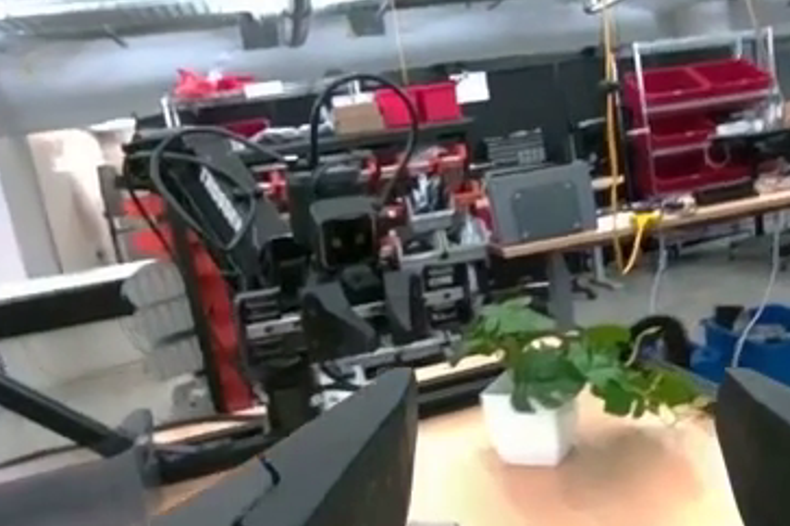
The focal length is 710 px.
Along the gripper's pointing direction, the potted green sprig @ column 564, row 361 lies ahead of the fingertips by 37.6 cm.
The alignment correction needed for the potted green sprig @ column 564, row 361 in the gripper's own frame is 3.7 cm to the right and 19.1 cm down.
